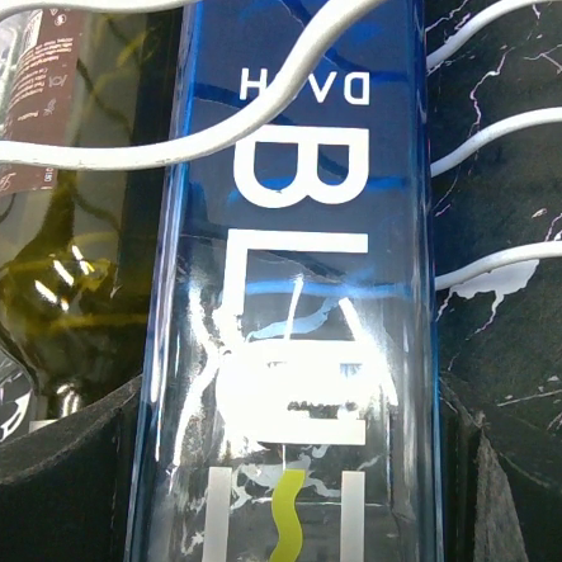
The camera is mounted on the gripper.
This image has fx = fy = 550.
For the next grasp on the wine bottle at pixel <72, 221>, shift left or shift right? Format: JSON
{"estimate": "left"}
